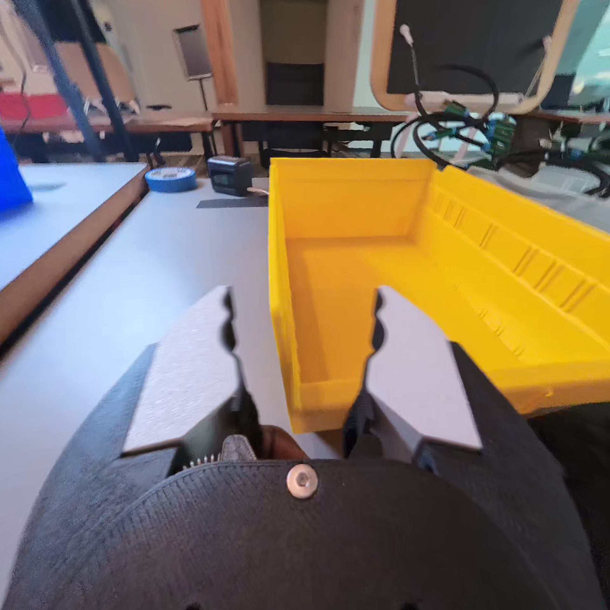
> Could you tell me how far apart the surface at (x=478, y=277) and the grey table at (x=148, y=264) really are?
371 mm.
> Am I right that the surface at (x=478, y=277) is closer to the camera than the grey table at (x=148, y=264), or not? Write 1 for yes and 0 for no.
1
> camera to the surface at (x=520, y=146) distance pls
339 mm.
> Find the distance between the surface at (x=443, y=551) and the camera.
41 mm.
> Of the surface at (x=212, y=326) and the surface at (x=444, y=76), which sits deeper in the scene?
The surface at (x=444, y=76).
